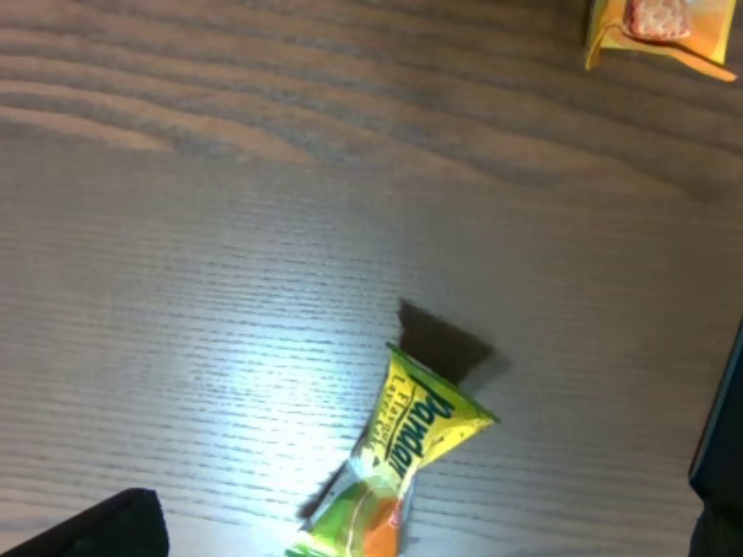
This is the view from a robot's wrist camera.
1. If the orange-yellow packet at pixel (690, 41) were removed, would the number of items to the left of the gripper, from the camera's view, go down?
No
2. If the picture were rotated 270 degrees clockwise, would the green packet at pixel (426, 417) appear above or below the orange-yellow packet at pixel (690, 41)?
Below
